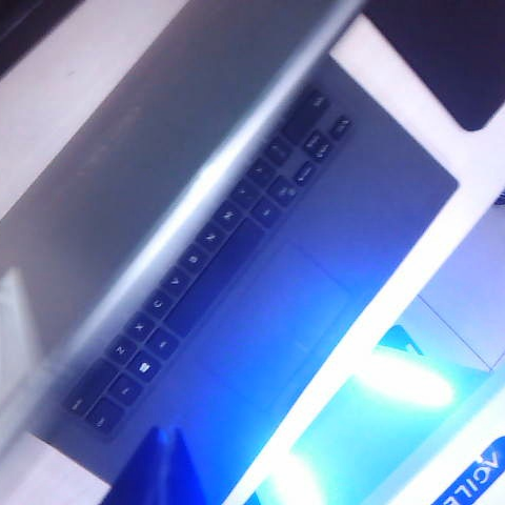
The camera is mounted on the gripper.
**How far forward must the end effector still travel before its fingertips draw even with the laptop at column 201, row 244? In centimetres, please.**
21.7 cm.

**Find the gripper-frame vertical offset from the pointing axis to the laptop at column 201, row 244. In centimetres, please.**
Down: 6.9 cm.

